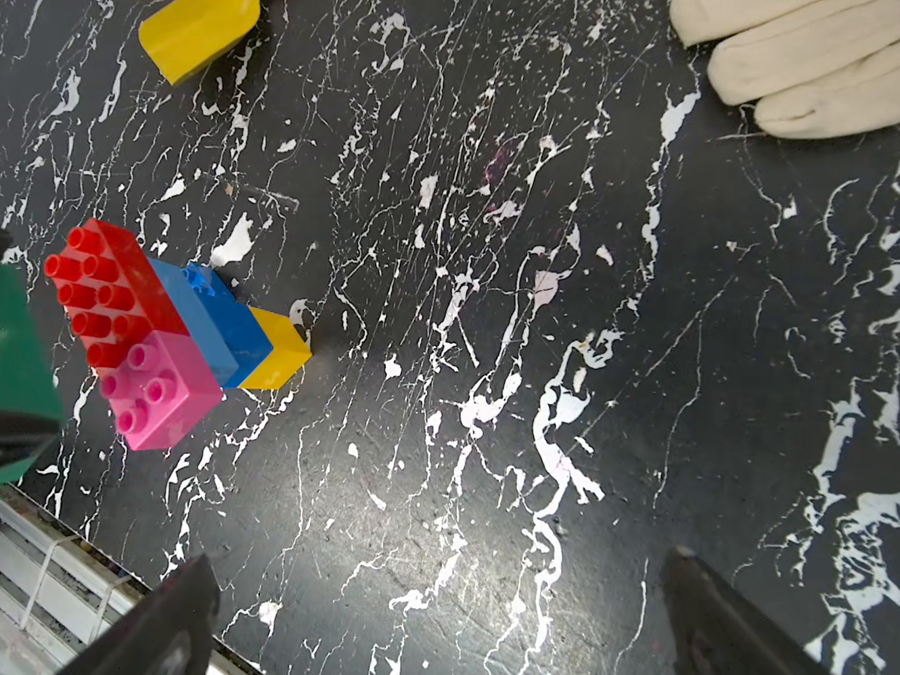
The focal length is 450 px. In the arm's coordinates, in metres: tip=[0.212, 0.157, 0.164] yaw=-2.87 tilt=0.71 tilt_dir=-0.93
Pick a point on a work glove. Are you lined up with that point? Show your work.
Work glove: at (833, 34)
Spot straight below the gripper: (534, 479)
Gap right in the image ~ 0.150 m
Gap up in the image ~ 0.198 m
Image right, in the arm's axes = (cos(yaw), sin(yaw)) = (cos(-2.87), sin(-2.87)) = (-0.963, -0.268)
Image up, in the arm's axes = (-sin(yaw), cos(yaw)) = (0.268, -0.963)
Move = gap right * image right + gap up * image up = 0.150 * (-0.963, -0.268) + 0.198 * (0.268, -0.963) = (-0.091, -0.231) m
Goal = tip + move = (0.212, 0.157) + (-0.091, -0.231) = (0.121, -0.074) m
Length of the move = sqrt((-0.091)**2 + (-0.231)**2) = 0.248 m
Lined up (within 0.02 m)? 0.248 >= 0.02, so no
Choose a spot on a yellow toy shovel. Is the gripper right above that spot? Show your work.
Yellow toy shovel: at (200, 30)
Spot straight below the gripper: (534, 479)
Gap right in the image ~ -0.230 m
Gap up in the image ~ 0.290 m
Image right, in the arm's axes = (cos(yaw), sin(yaw)) = (cos(-2.87), sin(-2.87)) = (-0.963, -0.268)
Image up, in the arm's axes = (-sin(yaw), cos(yaw)) = (0.268, -0.963)
Move = gap right * image right + gap up * image up = -0.230 * (-0.963, -0.268) + 0.290 * (0.268, -0.963) = (0.299, -0.218) m
Goal = tip + move = (0.212, 0.157) + (0.299, -0.218) = (0.511, -0.061) m
Length of the move = sqrt(0.299**2 + (-0.218)**2) = 0.370 m
Lined up (within 0.02 m)? 0.370 >= 0.02, so no
